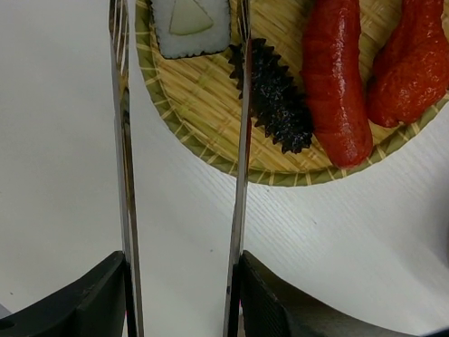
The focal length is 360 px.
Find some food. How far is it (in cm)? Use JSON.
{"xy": [415, 69], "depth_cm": 16.5}
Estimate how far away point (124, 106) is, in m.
0.260
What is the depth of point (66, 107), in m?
0.270
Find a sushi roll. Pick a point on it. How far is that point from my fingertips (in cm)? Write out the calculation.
Where the fingertips would meet: at (180, 260), depth ≈ 14.9 cm
Sushi roll: at (193, 24), depth ≈ 18.6 cm
Forward = object depth - fingertip depth = 18.6 - 14.9 = 3.7 cm
Right of the fingertips ≈ 0.7 cm
Down from the fingertips ≈ -12.0 cm
Distance = sqrt(forward^2 + right^2 + down^2) = sqrt(3.7^2 + 0.7^2 + (-12.0)^2) = 12.6 cm
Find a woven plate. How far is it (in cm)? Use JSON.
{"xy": [193, 91], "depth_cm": 22.5}
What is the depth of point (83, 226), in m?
0.328
